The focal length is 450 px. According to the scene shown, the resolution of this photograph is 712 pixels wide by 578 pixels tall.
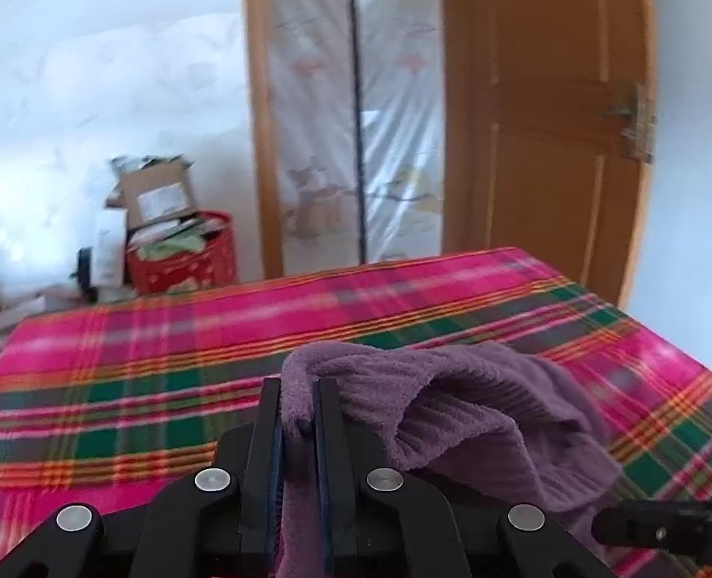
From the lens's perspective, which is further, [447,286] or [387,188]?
[387,188]

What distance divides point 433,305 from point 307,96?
128.0cm

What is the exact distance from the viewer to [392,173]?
1820 mm

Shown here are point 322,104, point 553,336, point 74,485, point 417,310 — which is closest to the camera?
point 74,485

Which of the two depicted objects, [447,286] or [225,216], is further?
[225,216]

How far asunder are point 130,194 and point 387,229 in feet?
3.612

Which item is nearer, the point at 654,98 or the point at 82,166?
the point at 654,98

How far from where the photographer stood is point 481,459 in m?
0.154

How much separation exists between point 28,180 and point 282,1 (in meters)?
1.065

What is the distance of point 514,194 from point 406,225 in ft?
1.993

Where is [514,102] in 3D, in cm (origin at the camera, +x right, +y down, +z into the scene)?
(52.4, -58.7, 130.0)

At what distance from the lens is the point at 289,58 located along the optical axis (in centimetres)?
147.4

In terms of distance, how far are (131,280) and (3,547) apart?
3.443 feet

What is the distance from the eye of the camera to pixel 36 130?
1.020 meters

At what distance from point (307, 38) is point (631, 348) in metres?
1.503

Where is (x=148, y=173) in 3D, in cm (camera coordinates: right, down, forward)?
(-57.3, -32.1, 112.9)

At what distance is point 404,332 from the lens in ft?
1.595

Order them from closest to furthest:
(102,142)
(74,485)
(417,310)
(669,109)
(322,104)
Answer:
(74,485)
(417,310)
(669,109)
(102,142)
(322,104)

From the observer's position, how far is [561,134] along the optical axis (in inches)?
44.61

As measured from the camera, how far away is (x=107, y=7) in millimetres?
961

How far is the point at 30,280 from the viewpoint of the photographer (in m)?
1.182

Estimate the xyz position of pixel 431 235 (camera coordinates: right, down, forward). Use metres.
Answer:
(0.342, -0.237, 2.002)

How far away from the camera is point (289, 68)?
1488 mm
